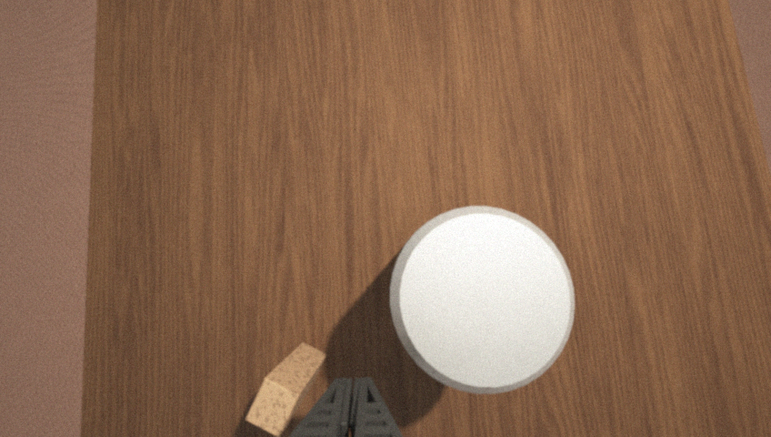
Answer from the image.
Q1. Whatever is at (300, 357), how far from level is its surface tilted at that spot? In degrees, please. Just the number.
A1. 90

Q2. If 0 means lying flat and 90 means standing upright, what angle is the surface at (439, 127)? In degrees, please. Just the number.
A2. 0

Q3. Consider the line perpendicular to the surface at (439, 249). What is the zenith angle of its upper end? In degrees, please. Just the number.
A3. 0

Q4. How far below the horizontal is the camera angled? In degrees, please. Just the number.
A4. 83

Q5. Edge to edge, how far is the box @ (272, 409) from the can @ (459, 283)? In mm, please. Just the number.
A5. 62

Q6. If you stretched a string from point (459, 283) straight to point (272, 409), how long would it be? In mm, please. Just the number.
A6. 116

